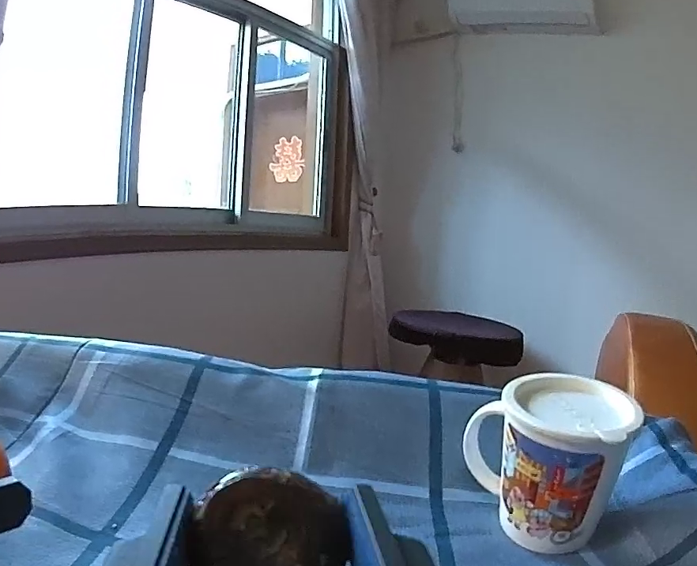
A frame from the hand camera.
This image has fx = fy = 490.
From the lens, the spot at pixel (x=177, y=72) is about 1657 mm away.
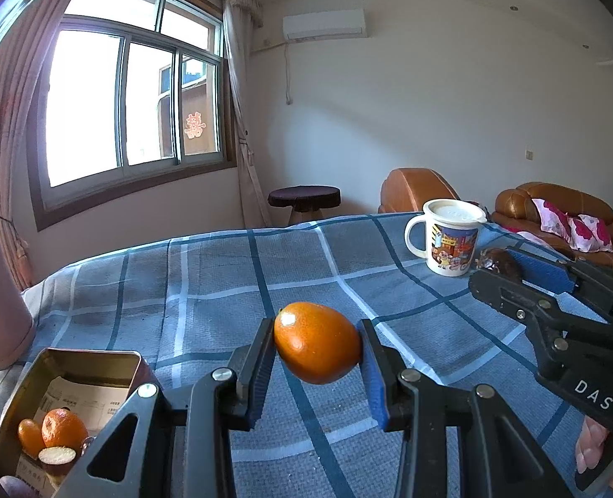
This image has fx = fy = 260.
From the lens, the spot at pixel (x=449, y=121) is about 1951 mm away.
